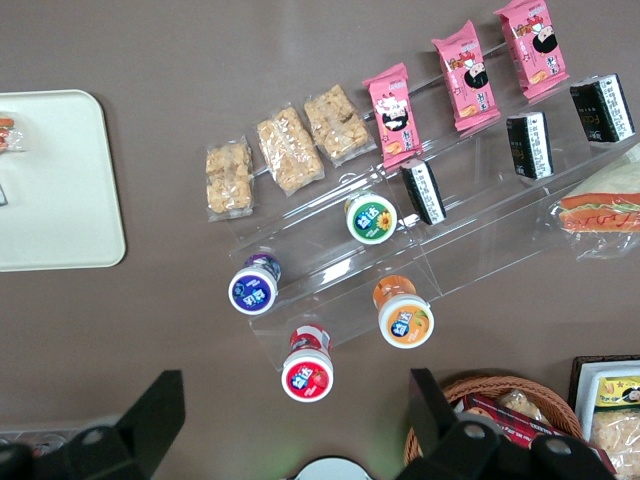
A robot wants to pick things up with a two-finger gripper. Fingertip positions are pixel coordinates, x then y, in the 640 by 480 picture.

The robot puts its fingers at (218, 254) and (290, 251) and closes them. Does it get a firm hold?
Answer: No

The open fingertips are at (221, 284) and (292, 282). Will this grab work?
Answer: Yes

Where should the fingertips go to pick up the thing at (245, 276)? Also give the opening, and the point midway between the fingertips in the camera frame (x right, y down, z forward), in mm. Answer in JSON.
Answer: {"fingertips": [[229, 269], [284, 297]], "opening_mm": 75, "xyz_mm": [-82, 52, 473]}

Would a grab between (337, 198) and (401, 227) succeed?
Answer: Yes

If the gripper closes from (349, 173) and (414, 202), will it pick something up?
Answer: No

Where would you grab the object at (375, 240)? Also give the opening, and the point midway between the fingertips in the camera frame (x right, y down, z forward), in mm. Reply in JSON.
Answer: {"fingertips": [[342, 232], [395, 196]], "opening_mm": 75, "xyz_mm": [52, -30, 456]}

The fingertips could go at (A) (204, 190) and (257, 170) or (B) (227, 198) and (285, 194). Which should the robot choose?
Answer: A

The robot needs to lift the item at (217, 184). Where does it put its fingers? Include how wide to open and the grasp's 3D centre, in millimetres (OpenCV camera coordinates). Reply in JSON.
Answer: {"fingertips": [[202, 182], [260, 177]], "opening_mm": 84, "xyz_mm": [-134, -88, 557]}

